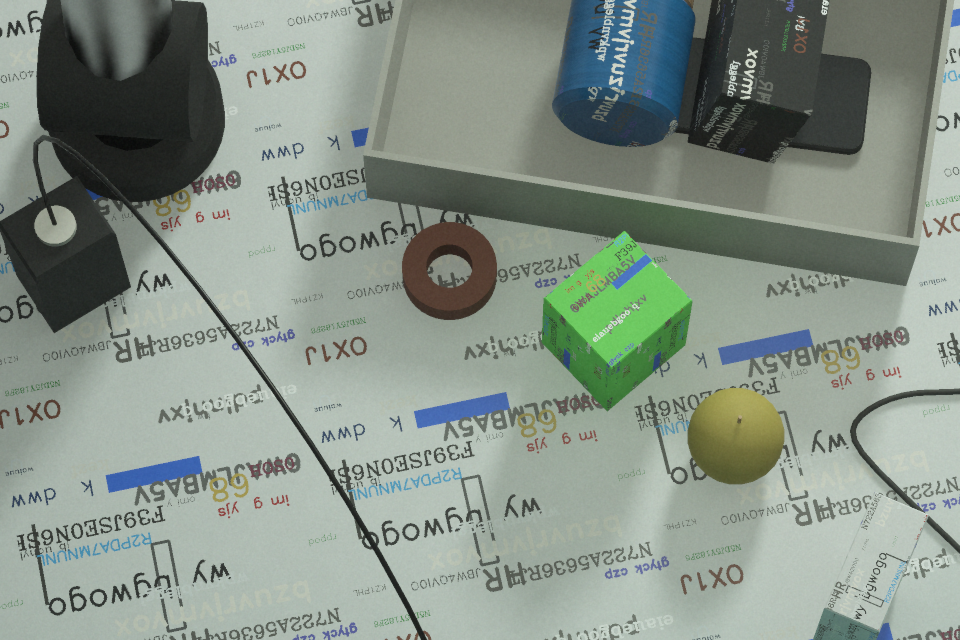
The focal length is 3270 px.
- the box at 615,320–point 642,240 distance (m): 0.12
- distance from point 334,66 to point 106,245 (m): 0.24
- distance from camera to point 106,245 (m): 2.18
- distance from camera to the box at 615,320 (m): 2.16
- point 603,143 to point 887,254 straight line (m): 0.22
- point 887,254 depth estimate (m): 2.22
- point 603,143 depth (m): 2.29
